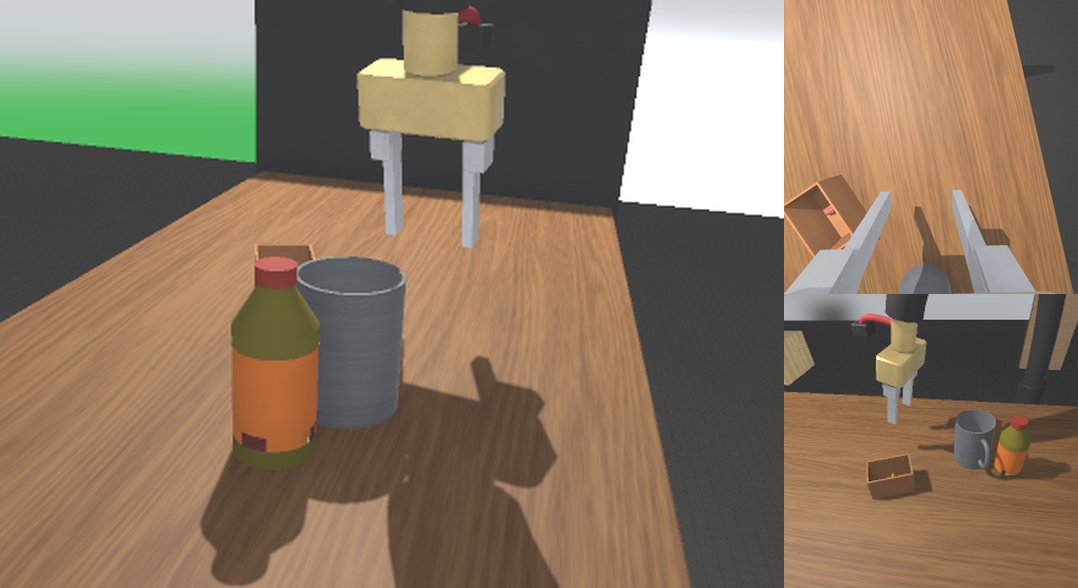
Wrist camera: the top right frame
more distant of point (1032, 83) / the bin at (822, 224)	point (1032, 83)
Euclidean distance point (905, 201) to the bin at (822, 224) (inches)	5.3
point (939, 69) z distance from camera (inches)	10.9
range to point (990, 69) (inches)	11.0
